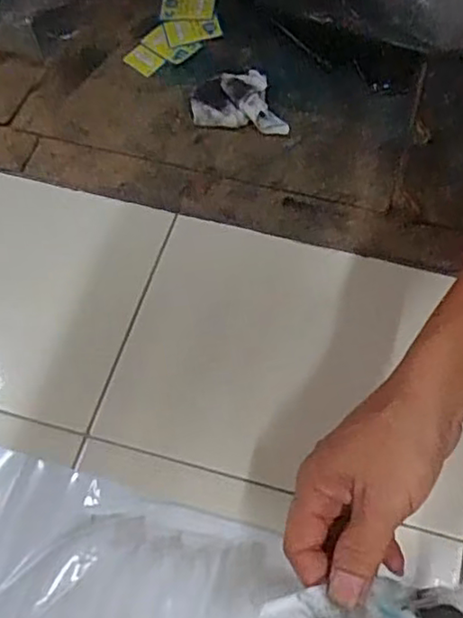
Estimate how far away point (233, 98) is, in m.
0.616
